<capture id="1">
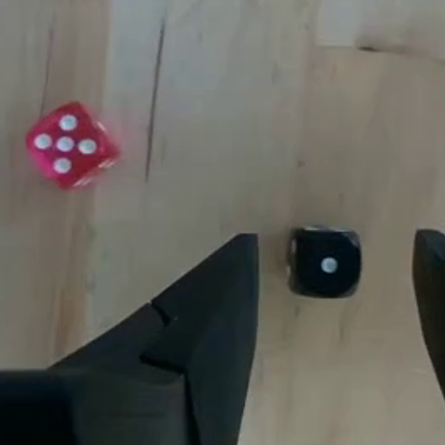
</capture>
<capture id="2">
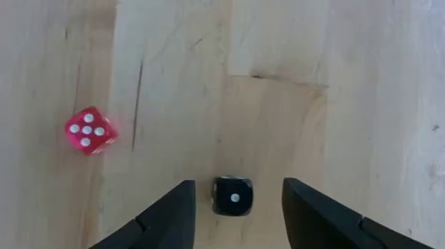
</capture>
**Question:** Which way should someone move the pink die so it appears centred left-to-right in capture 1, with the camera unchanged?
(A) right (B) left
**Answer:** A

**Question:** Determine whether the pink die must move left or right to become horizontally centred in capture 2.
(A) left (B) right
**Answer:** B

